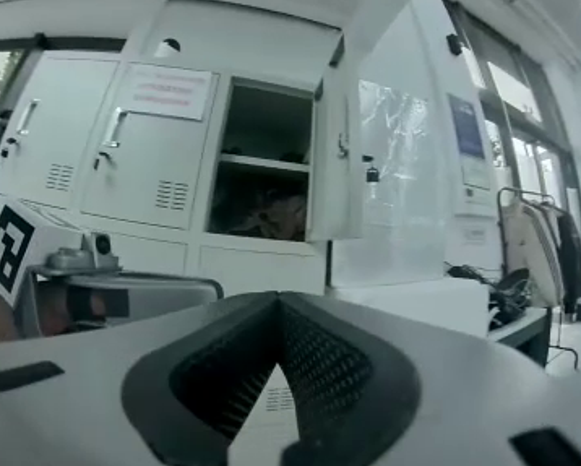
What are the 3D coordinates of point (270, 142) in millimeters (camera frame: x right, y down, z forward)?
(-74, -329, 846)

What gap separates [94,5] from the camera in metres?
0.80

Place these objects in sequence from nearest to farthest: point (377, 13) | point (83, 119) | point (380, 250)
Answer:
point (83, 119)
point (380, 250)
point (377, 13)

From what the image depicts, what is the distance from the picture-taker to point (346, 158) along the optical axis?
41.6 centimetres

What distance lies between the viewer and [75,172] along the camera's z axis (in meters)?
0.45

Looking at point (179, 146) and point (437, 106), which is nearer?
point (179, 146)

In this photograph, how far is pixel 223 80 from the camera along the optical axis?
54.5 centimetres

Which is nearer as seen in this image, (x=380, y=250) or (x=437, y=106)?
(x=380, y=250)

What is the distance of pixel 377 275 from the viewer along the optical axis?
703mm

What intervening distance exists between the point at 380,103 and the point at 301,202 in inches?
18.65

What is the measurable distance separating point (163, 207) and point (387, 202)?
2.030ft

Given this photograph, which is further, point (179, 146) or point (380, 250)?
point (380, 250)

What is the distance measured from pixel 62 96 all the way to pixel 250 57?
91.9 cm

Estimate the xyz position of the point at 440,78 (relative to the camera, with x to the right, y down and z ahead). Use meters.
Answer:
(1.121, -1.054, 1.388)

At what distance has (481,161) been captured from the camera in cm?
138.6

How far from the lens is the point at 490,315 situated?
2.323 ft

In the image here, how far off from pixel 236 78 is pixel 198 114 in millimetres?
154

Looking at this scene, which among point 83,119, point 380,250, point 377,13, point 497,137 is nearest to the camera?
point 83,119

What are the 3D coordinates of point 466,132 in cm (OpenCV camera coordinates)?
(121.8, -62.1, 137.6)

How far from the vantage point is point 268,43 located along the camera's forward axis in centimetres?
105.9

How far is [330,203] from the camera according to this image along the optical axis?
0.47 meters

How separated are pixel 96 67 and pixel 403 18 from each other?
2.12 m

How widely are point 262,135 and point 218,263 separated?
0.53m
